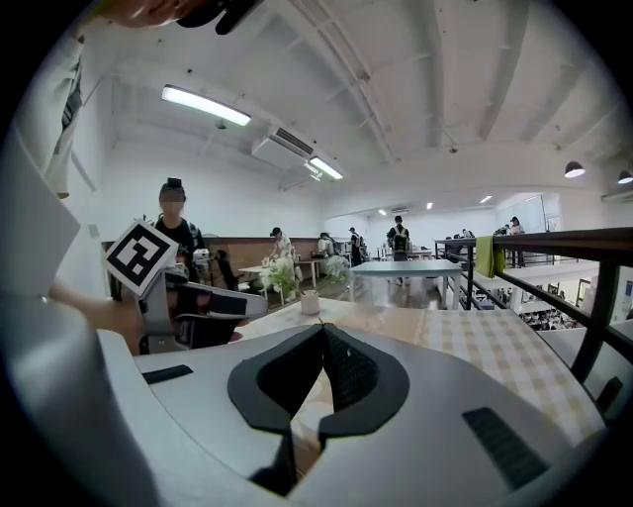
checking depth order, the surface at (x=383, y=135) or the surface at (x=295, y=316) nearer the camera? the surface at (x=295, y=316)
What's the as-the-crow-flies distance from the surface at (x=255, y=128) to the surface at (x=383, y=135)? approximately 220 cm
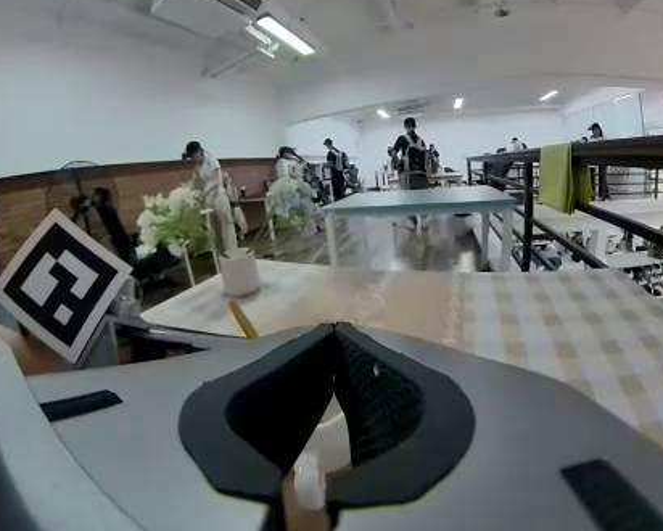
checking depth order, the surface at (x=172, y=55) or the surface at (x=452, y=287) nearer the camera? the surface at (x=452, y=287)
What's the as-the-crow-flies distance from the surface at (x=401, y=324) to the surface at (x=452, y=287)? approximately 16 cm
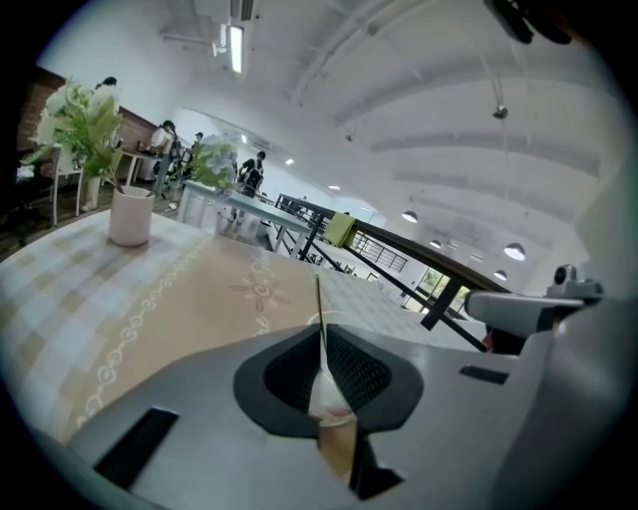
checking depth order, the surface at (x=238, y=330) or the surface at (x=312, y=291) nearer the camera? the surface at (x=238, y=330)
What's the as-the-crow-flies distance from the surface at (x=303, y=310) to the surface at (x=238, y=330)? approximately 14 cm
